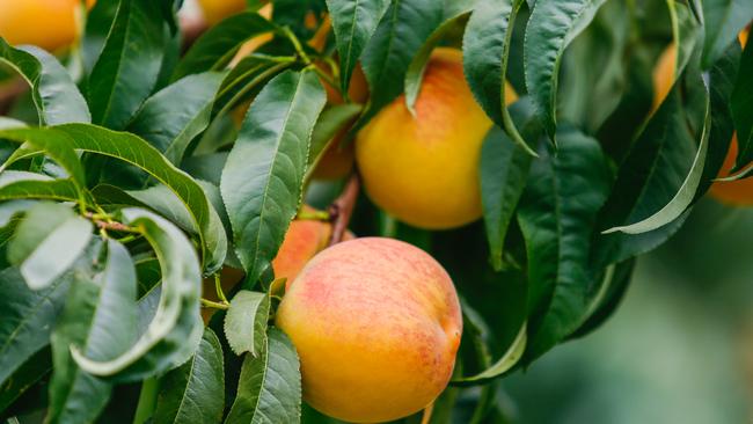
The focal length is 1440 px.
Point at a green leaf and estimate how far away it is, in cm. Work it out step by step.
Pixel: (562, 236)
Edges: (543, 352), (574, 130)
Size in pixels = √((574 − 543)² + (352 − 130)²) = 224 px
Physical size ≈ 8.8 cm
Distance from the camera = focal length × physical size ÷ size in pixels = 1440 × 8.8 ÷ 224 = 56.6 cm
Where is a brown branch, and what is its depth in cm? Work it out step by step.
Pixel: (343, 209)
Edges: (331, 245), (356, 174)
Size in pixels = √((356 − 331)² + (245 − 174)²) = 75 px
Physical size ≈ 3.2 cm
Distance from the camera = focal length × physical size ÷ size in pixels = 1440 × 3.2 ÷ 75 = 61.4 cm
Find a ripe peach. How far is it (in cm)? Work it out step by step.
Pixel: (428, 151)
Edges: (409, 223), (453, 49)
Size in pixels = √((453 − 409)² + (223 − 49)²) = 179 px
Physical size ≈ 7.4 cm
Distance from the camera = focal length × physical size ÷ size in pixels = 1440 × 7.4 ÷ 179 = 59.5 cm
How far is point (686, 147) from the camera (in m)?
0.57
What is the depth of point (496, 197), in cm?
57.1
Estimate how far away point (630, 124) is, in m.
0.64
